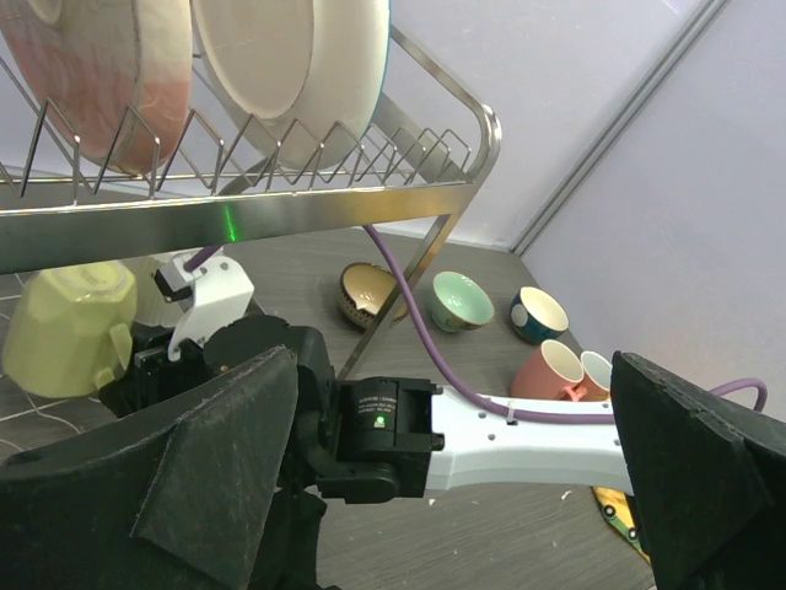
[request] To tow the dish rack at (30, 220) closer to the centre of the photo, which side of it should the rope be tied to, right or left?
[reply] right
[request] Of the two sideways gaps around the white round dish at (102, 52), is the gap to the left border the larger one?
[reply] no
